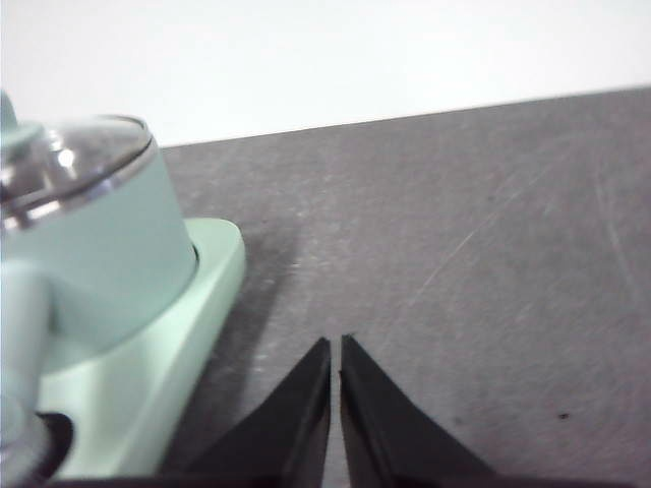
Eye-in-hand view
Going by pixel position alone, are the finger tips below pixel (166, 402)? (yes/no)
no

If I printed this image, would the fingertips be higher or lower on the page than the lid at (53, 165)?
lower

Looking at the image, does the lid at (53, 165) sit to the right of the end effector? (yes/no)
no

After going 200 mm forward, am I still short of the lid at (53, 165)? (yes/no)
no

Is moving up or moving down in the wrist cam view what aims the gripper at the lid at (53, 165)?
up

